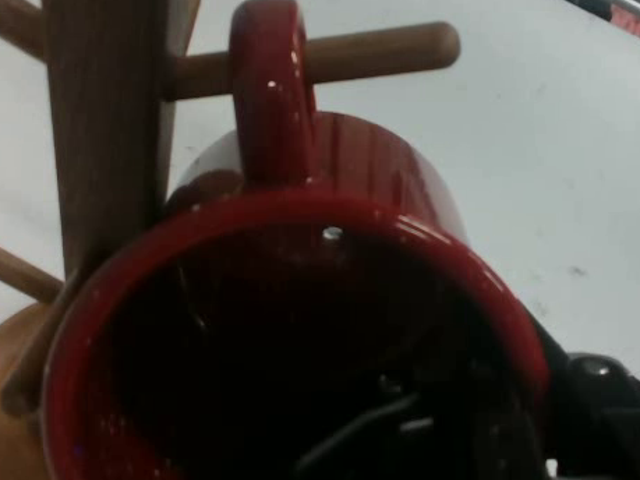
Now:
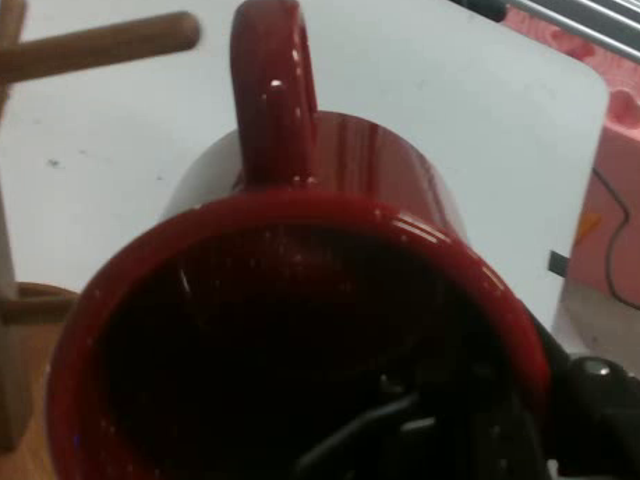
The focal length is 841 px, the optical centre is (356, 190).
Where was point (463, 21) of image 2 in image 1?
[584, 25]
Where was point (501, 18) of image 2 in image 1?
[604, 22]
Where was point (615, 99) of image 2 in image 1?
out of view
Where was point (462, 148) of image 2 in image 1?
[584, 162]
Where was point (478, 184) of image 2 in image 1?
[603, 202]
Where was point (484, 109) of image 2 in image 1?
[607, 121]
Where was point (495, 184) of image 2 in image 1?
[620, 203]
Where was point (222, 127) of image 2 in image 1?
hidden
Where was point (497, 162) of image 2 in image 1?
[622, 179]
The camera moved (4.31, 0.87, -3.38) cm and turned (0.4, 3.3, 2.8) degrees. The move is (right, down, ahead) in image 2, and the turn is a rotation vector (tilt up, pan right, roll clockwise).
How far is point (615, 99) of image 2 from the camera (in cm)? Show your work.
In image 1: out of view, so can't triangulate
Depth by eye ≈ 106.6 cm
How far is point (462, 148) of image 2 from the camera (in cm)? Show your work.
In image 1: (584, 162)
Lens distortion: small
Corrected for the turn = (584, 162) rotated by (-0.4, -3.3, -2.8) degrees = (531, 158)
Shift in x = 531 - 462 = 69 px
Pixels from centre = 531 - 356 = 175 px
Depth = (focal length · move right - pixels from centre · move ahead) / shift = (841 · 4.31 - 175 · (-3.38)) / 69 = (3624.71 - (-591.5)) / 69 = 4216.21 / 69 = 61.1 cm
